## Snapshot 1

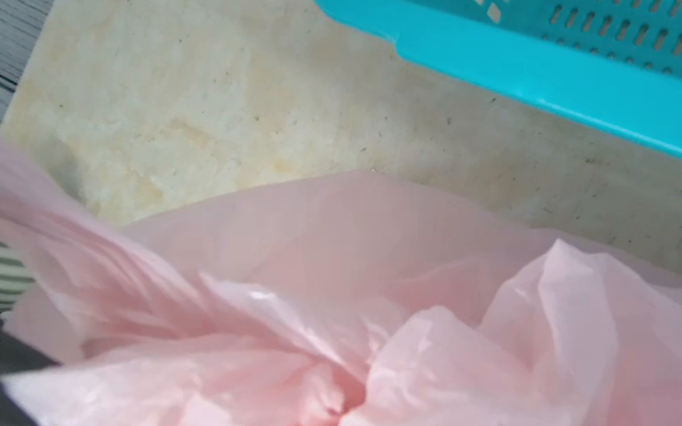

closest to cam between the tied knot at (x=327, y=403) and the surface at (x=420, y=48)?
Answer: The tied knot at (x=327, y=403).
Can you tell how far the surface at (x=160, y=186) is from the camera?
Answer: Roughly 16.8 in.
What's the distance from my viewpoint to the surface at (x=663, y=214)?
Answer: Roughly 7.6 in.
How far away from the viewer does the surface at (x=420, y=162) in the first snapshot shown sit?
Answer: Roughly 11.0 in.
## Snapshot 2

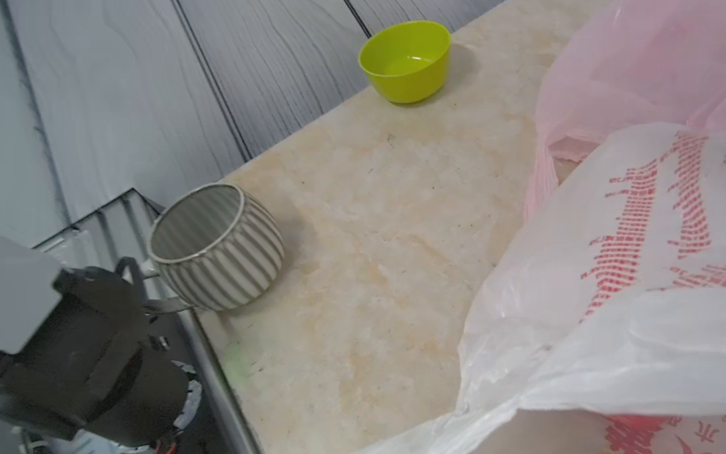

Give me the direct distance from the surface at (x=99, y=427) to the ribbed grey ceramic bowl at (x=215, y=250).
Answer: Roughly 5.2 in.
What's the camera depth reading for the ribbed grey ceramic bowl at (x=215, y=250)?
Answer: Roughly 15.2 in.
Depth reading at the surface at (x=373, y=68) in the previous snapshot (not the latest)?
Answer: Roughly 12.4 in.
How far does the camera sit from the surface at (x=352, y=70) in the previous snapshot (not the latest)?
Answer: Roughly 12.8 in.
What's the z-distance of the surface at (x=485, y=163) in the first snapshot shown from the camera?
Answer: Roughly 10.0 in.
